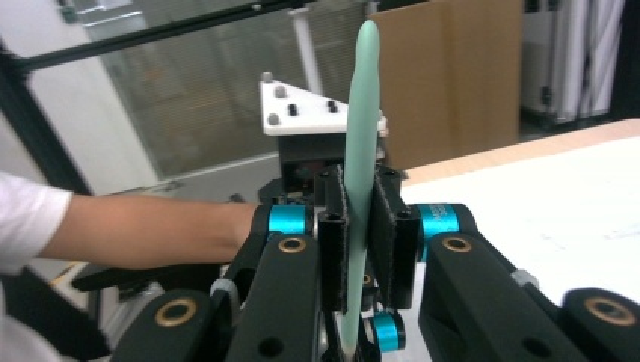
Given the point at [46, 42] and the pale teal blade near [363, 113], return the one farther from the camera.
The point at [46, 42] is the more distant one.
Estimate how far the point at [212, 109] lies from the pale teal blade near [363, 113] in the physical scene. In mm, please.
About 2681 mm apart.
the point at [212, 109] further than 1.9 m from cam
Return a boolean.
true
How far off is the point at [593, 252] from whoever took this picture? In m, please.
That's 0.321 m.
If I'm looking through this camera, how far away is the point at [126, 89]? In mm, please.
Depth: 2474 mm.
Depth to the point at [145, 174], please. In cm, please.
That's 276.4 cm.
